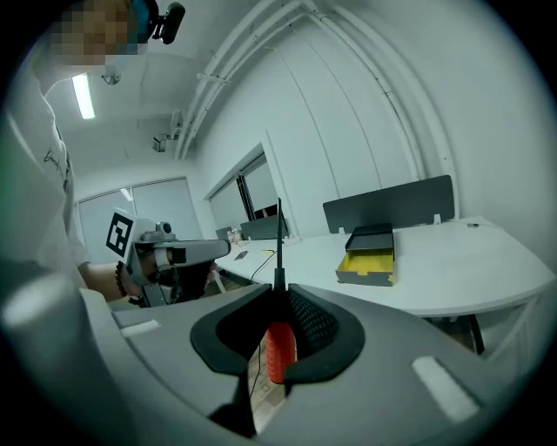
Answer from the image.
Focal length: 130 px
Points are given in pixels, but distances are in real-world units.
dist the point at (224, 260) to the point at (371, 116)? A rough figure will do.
162 centimetres or so.
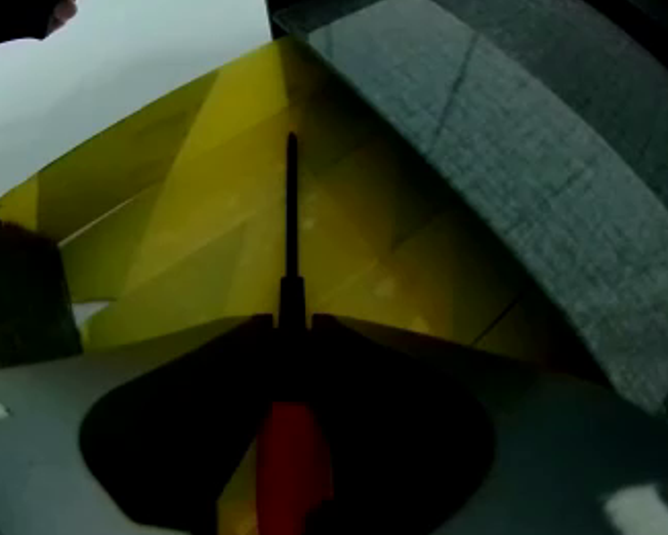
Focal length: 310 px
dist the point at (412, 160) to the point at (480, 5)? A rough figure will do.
8 centimetres or so.
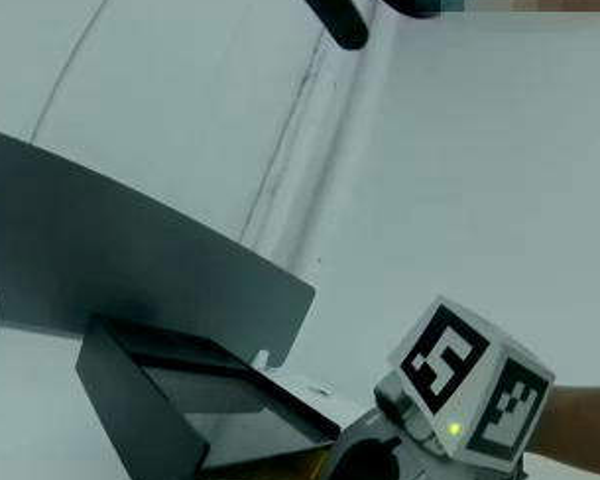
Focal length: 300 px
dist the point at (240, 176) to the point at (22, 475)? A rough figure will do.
71 centimetres or so.
